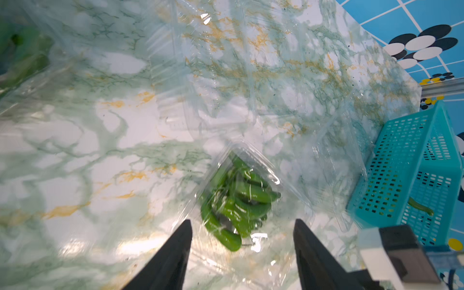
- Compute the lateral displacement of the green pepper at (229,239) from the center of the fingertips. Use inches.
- 0.5 inches to the left
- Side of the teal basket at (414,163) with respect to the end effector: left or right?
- right
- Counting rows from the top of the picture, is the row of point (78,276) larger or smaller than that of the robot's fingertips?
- larger
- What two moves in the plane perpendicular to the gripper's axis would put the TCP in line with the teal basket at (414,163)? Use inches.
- 13.5 inches to the right, 3.9 inches down
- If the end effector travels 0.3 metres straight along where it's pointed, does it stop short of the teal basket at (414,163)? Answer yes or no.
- no
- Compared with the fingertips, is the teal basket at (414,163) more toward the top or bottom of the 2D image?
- top
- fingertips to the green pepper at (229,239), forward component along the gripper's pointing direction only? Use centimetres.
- 7.7 centimetres
